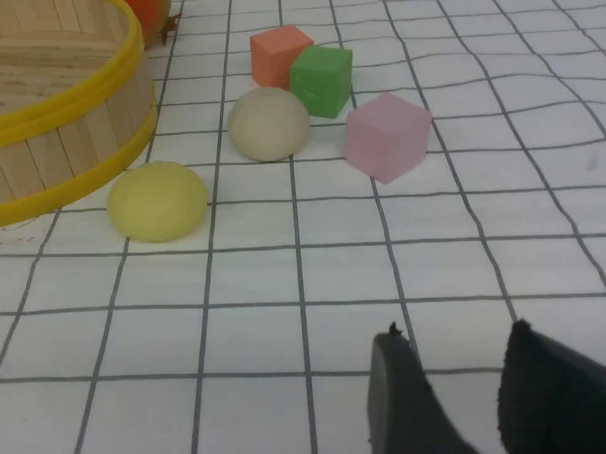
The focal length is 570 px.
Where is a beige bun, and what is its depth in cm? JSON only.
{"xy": [269, 123], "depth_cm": 36.2}
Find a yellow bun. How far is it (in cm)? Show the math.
Position in the image: (157, 200)
Endpoints: (106, 201), (207, 201)
Size in pixels = 207 - 106 = 101 px
True size ~ 5.8 cm
Depth = focal length * true size / size in pixels = 570 * 5.8 / 101 = 32.7 cm
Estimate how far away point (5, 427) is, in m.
0.257
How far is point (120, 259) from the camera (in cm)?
32.4
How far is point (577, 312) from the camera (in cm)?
26.6
